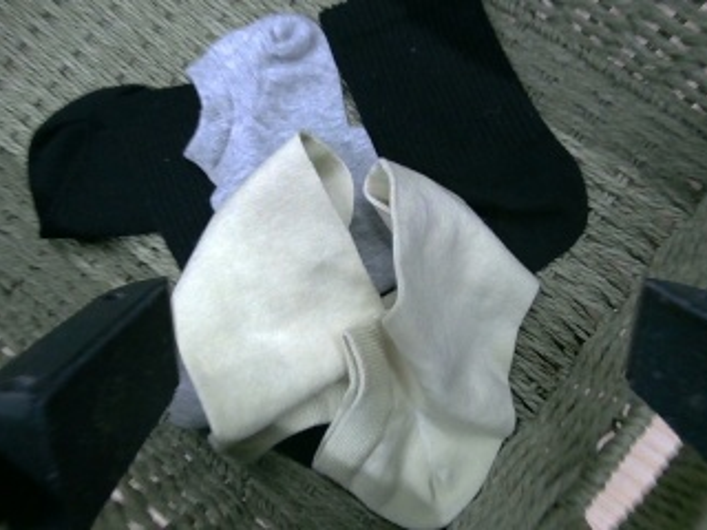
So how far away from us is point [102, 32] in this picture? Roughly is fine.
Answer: Its depth is about 247 mm.
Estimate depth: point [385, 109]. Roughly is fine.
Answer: I'd estimate 218 mm.
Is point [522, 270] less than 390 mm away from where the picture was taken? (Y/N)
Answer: Y
